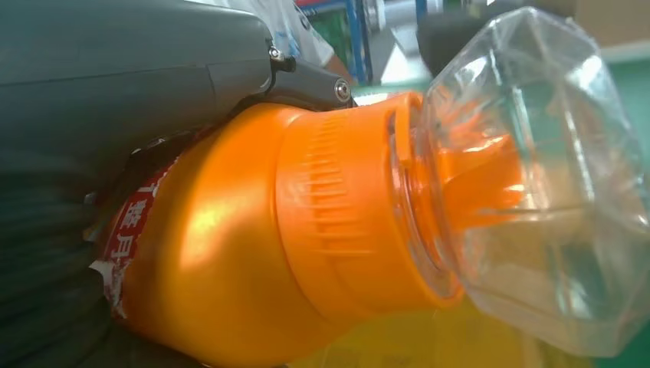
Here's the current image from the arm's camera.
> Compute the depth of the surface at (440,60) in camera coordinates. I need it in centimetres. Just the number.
62.9
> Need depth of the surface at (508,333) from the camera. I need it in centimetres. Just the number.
22.1
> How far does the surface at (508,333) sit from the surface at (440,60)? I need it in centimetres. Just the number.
54.1
